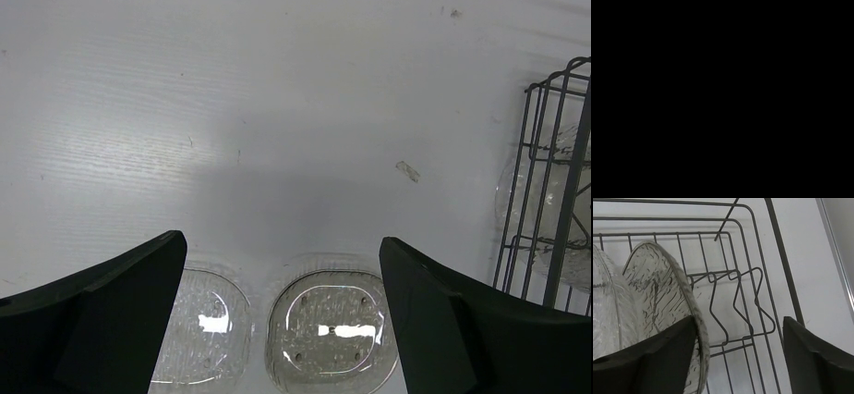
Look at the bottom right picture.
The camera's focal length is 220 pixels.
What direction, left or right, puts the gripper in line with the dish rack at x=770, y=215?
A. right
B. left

A.

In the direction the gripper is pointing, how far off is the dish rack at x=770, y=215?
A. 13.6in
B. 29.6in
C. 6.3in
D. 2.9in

C.

